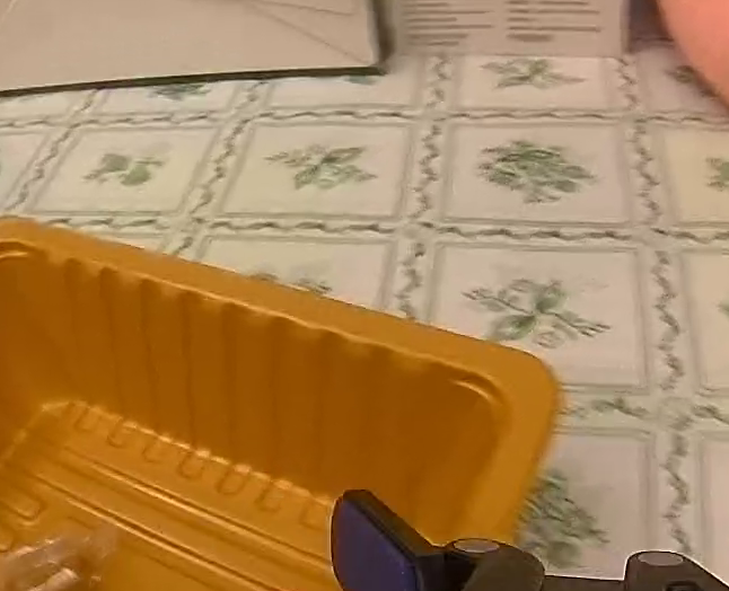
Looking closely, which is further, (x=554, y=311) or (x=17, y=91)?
(x=17, y=91)

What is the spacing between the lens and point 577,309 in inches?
12.51

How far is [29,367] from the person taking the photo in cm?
30.0

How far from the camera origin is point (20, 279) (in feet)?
0.942

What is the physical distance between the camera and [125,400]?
0.971 feet

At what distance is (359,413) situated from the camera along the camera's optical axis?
24.8cm

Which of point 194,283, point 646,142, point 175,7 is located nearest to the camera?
point 194,283

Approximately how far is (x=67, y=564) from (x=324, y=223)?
184 mm

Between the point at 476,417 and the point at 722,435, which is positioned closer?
the point at 476,417

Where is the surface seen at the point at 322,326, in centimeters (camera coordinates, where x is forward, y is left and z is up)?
(24.0, 1.2, -0.9)

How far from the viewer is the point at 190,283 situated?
0.258 meters

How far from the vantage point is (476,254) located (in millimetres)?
346

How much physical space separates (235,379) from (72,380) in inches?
3.11

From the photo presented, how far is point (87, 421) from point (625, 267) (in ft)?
0.718

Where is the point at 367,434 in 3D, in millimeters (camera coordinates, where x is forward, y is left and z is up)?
(251, -1, -41)

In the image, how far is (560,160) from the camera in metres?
0.384

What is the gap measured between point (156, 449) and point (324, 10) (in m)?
0.254

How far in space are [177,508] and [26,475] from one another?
6.2 centimetres

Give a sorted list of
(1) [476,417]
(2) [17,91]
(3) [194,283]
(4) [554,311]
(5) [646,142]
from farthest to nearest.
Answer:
(2) [17,91] → (5) [646,142] → (4) [554,311] → (3) [194,283] → (1) [476,417]

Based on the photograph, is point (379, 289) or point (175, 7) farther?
point (175, 7)

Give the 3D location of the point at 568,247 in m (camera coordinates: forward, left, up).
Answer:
(0.342, -0.085, 0.019)

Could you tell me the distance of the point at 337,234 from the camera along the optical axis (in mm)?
362

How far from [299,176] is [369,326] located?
0.171 m
